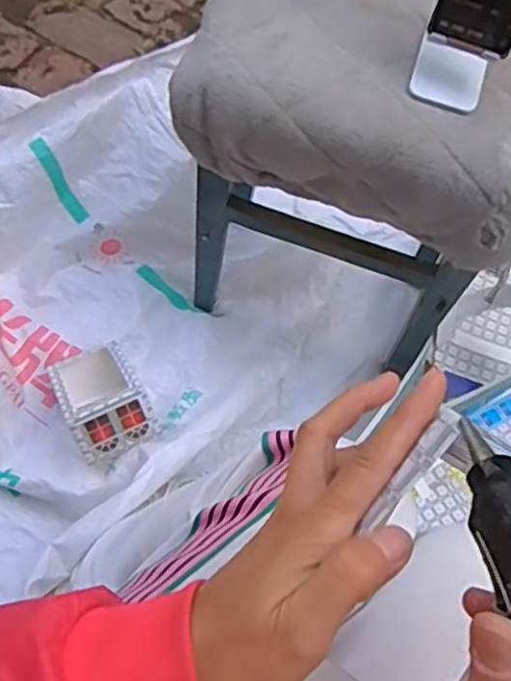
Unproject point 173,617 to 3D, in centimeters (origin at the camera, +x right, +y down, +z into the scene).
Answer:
(-3.5, 11.9, 29.1)

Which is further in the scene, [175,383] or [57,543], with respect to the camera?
[175,383]

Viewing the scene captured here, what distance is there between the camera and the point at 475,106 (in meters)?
0.68

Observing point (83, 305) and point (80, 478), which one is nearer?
point (80, 478)

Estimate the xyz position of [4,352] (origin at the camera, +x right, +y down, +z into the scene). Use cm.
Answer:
(-35.6, 1.8, 97.8)

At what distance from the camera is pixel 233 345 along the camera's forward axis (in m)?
1.05

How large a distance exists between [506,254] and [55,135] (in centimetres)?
64.5

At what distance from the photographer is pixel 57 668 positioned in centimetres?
28.0

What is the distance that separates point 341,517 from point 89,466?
2.096 feet

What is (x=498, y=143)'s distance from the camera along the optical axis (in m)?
0.67

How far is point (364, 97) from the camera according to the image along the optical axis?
0.67 m

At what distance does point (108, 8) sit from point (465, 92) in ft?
2.82

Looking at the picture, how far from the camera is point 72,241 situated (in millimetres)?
1043

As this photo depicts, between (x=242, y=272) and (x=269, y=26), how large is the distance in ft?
1.42

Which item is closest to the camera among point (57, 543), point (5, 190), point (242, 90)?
point (242, 90)

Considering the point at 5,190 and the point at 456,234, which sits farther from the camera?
the point at 5,190

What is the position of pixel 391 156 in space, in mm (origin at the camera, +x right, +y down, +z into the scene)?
(124, -168, 672)

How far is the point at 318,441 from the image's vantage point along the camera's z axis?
32.1 cm

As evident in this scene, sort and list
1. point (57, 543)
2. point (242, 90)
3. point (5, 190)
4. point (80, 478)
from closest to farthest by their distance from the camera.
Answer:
point (242, 90) < point (57, 543) < point (80, 478) < point (5, 190)

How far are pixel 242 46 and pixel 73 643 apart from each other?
571mm

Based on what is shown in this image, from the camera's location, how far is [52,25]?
1.28 m

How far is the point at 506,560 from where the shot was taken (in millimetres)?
234

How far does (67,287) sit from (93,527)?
0.40 metres
